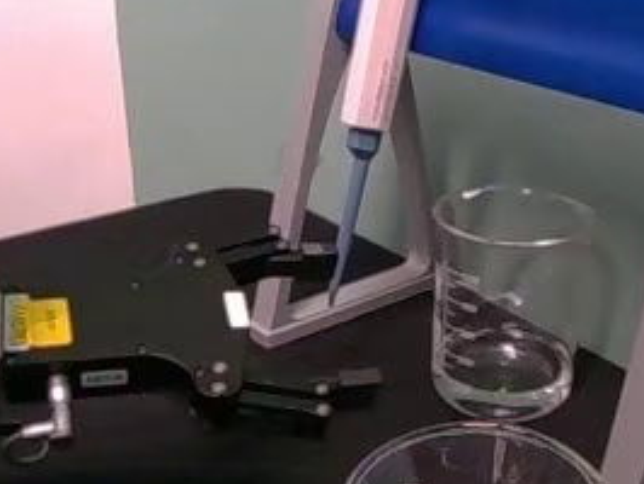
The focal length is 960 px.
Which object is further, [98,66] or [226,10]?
[98,66]

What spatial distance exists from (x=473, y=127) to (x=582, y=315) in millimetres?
154

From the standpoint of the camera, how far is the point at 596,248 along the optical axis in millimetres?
605

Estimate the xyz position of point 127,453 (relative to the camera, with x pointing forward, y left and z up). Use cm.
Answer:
(53.2, 10.4, -11.5)

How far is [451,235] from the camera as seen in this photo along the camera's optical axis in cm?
51.9

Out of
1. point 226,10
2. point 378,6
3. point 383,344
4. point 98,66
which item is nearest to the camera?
point 378,6

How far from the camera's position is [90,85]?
3.642 feet

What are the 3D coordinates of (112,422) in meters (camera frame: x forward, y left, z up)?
(0.560, 0.118, -0.103)

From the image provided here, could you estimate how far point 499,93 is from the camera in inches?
25.21

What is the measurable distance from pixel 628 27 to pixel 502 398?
0.228m

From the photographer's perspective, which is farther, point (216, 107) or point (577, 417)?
point (216, 107)

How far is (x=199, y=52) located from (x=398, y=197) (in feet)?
1.023

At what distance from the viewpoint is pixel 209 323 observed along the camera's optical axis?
401mm

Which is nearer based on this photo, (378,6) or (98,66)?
(378,6)

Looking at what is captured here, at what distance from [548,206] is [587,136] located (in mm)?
57

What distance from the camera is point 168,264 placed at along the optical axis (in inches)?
16.65

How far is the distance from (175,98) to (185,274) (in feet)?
2.104

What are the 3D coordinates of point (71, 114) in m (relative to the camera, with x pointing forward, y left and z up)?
(1.112, 0.279, 0.144)

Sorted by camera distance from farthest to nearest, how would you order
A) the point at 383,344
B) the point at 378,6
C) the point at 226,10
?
1. the point at 226,10
2. the point at 383,344
3. the point at 378,6

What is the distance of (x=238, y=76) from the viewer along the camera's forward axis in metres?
0.915

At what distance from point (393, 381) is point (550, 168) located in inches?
6.89

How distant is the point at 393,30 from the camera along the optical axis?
52.0 cm

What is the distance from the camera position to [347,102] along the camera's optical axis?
534mm
